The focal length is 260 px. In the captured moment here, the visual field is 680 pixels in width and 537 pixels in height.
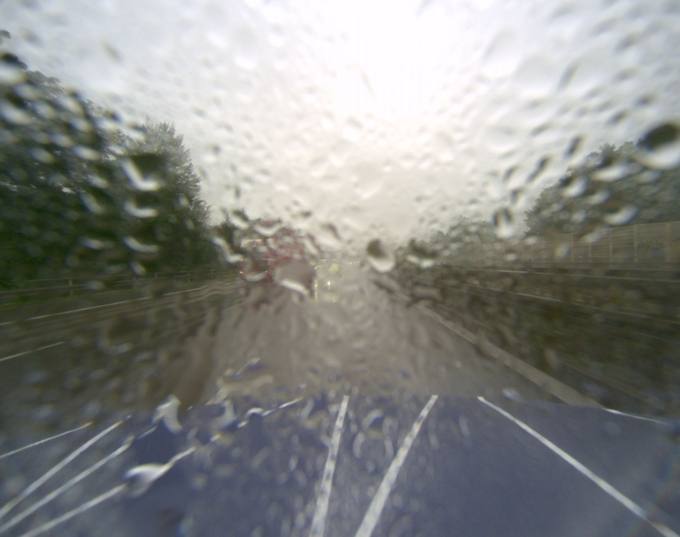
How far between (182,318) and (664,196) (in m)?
35.5

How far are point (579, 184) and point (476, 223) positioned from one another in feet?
87.4

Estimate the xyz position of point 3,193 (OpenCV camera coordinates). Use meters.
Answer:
(-17.89, -3.98, 14.34)

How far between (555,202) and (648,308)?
5921cm

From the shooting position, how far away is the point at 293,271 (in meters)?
28.6

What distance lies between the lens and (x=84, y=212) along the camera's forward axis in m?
16.7

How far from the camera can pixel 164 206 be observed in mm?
28599

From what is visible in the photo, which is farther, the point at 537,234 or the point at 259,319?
the point at 537,234

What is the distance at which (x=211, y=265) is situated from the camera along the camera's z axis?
30282mm

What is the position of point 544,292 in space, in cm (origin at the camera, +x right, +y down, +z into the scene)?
(359, 42, 451)

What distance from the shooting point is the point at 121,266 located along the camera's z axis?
29817mm

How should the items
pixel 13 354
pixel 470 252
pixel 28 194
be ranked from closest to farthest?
1. pixel 13 354
2. pixel 28 194
3. pixel 470 252

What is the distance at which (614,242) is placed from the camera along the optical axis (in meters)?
22.5

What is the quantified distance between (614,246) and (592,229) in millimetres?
4539

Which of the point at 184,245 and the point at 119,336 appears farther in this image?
the point at 184,245

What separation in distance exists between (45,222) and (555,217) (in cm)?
6457

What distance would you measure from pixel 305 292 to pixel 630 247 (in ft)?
89.4

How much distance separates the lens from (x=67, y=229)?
19875mm

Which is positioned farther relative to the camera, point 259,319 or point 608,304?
point 259,319

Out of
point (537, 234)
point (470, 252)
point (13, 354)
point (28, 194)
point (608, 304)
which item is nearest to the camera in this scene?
point (608, 304)

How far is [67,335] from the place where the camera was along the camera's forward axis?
693cm

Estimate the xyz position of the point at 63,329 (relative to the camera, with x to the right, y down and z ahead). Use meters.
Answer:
(-7.66, 1.70, 7.49)

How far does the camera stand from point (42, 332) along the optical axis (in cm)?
729
